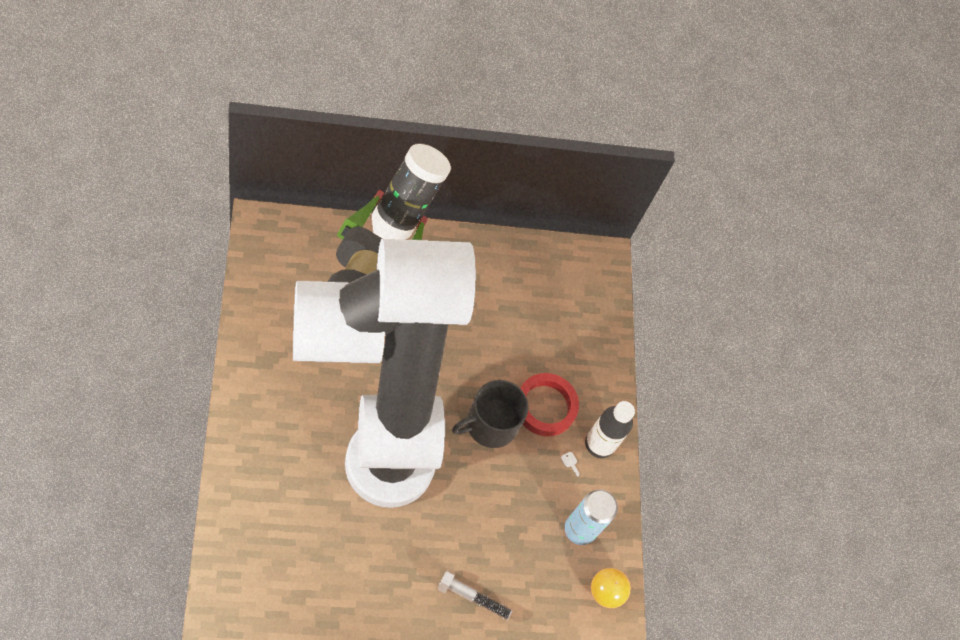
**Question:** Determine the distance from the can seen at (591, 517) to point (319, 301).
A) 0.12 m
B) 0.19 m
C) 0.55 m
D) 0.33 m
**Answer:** C

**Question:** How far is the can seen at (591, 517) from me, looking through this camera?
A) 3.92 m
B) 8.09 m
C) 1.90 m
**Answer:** C

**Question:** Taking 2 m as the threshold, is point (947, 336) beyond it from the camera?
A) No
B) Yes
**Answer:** B

